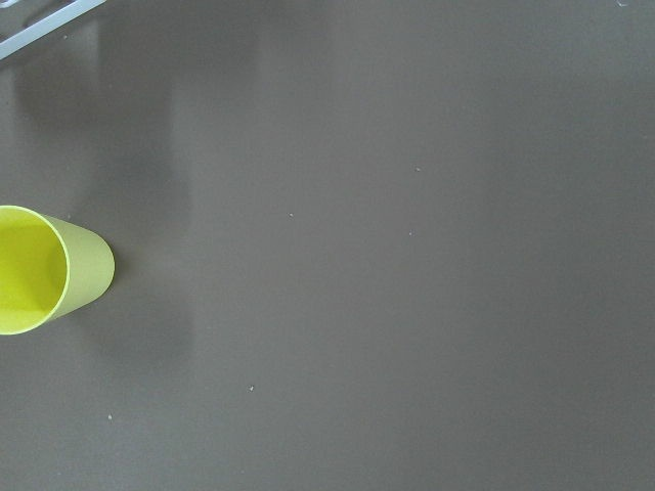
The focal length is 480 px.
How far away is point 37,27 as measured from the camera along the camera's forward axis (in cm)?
35.4

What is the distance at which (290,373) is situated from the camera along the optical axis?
35.8 centimetres

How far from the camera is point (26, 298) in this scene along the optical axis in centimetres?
32.5

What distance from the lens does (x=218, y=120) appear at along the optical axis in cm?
36.0

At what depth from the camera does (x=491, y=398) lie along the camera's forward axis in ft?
1.173

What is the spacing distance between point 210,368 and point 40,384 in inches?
5.09

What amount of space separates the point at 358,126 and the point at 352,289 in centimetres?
12.4

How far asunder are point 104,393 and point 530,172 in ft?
1.186

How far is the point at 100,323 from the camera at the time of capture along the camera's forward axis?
35.9cm

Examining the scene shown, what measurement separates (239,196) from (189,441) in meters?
0.188

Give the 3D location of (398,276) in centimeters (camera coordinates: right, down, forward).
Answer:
(5.3, 2.1, 35.8)

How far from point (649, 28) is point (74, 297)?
45.2 cm

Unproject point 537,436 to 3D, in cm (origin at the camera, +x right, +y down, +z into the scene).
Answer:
(15.8, 14.1, 35.7)

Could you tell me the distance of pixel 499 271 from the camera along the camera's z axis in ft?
1.176

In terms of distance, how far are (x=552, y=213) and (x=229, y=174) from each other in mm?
245

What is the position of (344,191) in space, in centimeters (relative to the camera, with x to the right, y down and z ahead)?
(1.2, -4.3, 35.9)

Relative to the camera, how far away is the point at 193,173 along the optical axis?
1.180 feet

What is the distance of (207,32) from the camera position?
0.361 meters
